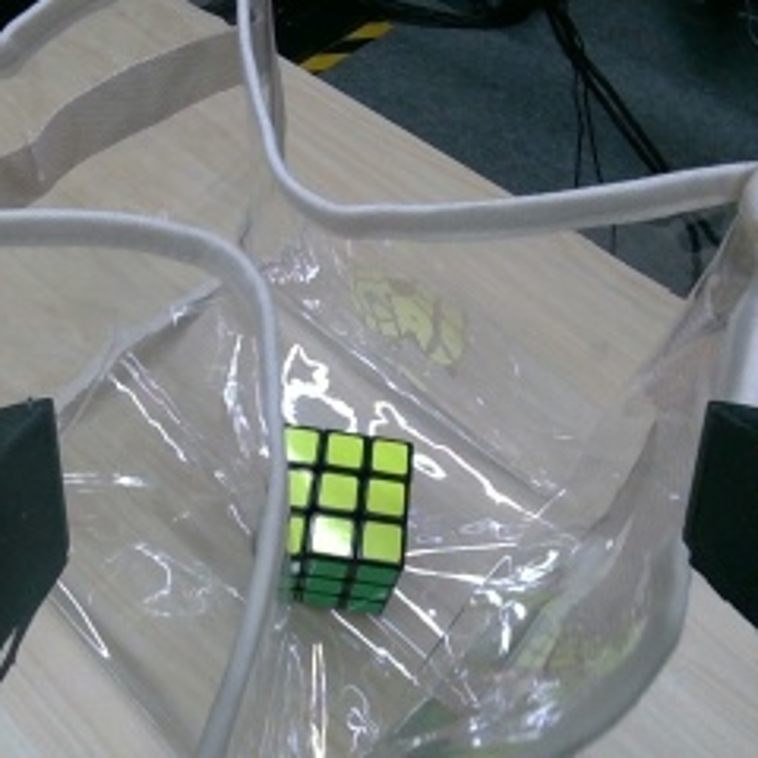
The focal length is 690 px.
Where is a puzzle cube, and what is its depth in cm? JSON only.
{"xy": [348, 465], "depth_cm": 27.5}
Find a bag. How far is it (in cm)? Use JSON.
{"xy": [48, 232], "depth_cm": 15.7}
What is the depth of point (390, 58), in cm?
153.9
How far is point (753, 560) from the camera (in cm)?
8.2
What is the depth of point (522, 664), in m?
0.290
